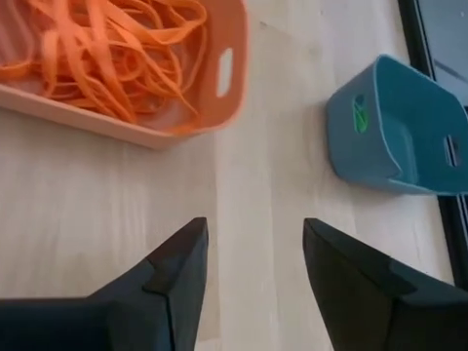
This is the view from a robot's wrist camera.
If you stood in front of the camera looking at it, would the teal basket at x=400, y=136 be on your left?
yes
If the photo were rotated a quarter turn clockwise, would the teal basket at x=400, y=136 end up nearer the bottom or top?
bottom
